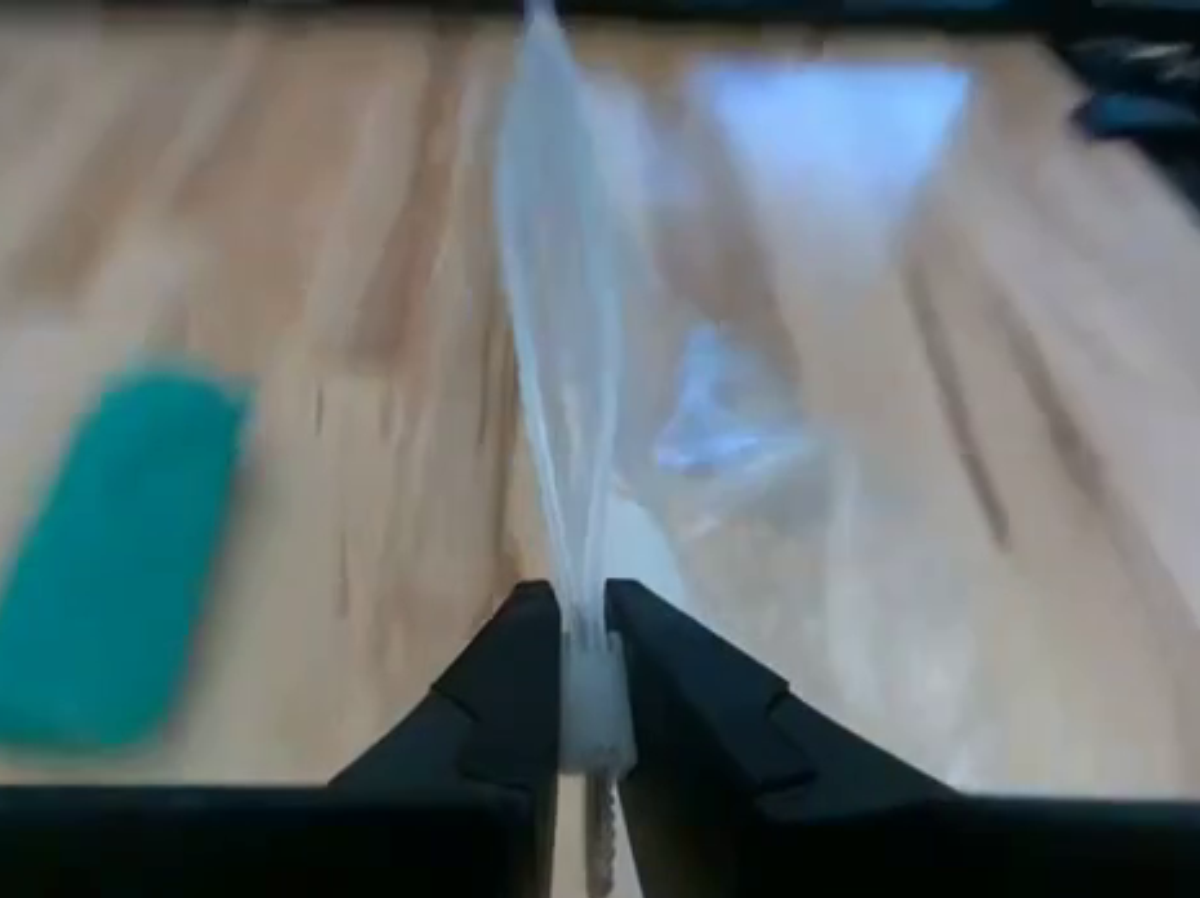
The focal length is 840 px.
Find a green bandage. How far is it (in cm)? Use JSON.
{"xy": [109, 594], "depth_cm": 20.5}
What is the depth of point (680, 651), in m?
0.080
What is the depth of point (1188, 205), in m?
0.368
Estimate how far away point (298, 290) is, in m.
0.321
